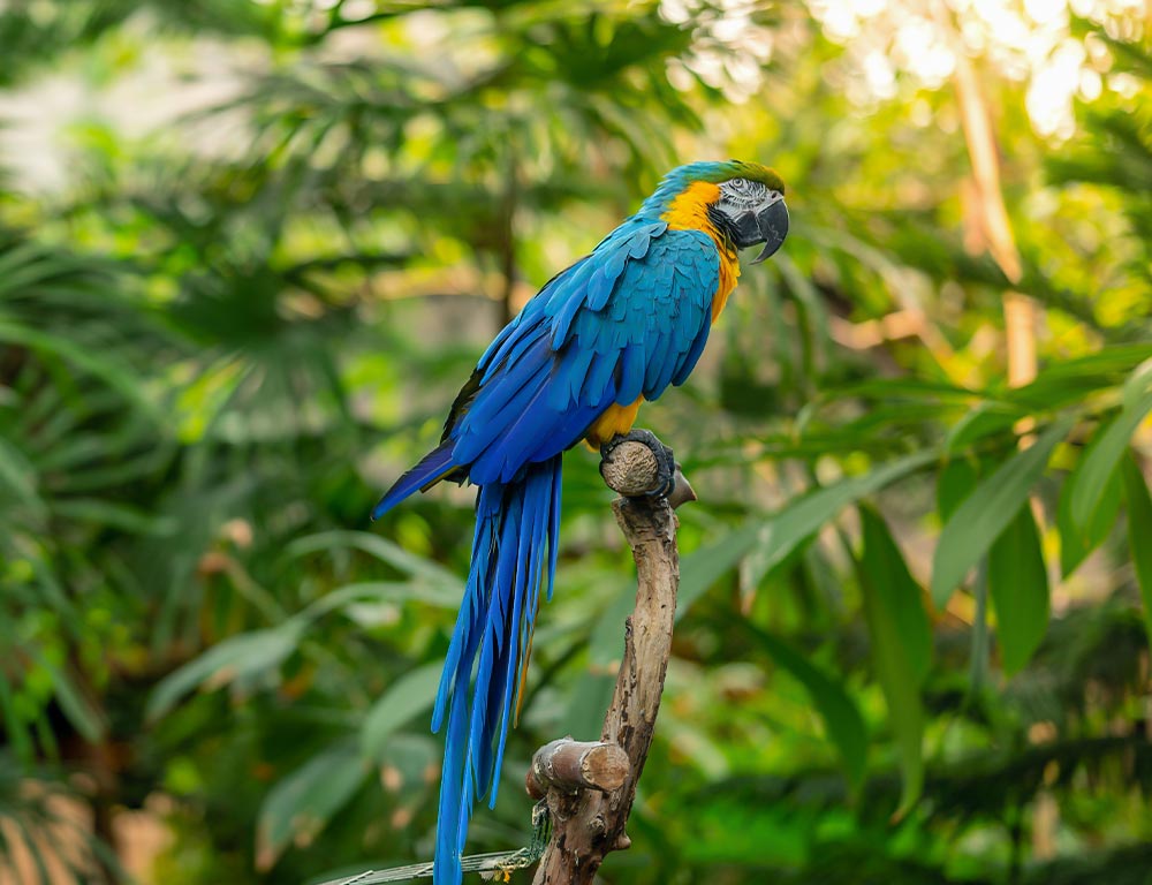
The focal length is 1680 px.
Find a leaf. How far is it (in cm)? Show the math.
Position in the image: (894, 655)
Edges: (869, 509), (915, 802)
Size in pixels = √((915 - 869)² + (802 - 509)²) = 297 px
True size ≈ 33.0 cm
Depth = focal length × true size / size in pixels = 1680 × 33.0 / 297 = 186.7 cm
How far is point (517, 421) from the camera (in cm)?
141.9
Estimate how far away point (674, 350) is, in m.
1.494
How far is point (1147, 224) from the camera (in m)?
2.421
